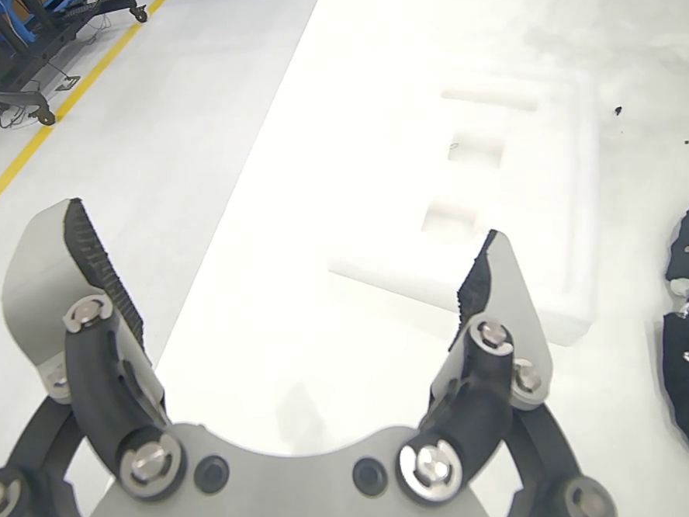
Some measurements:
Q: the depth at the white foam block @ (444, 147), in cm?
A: 36.9
